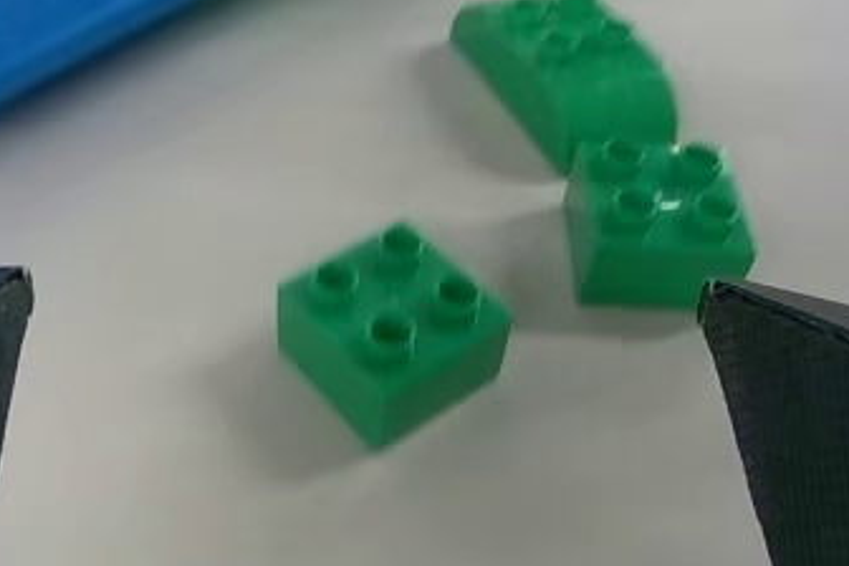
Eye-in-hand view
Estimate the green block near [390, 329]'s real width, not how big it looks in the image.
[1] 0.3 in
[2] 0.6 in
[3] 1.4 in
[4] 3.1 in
[3]
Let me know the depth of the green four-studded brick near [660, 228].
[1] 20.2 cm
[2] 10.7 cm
[1]
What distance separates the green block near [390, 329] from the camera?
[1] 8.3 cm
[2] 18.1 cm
[2]
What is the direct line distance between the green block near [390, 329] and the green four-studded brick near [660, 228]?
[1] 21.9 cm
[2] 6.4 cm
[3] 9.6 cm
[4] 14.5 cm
[2]
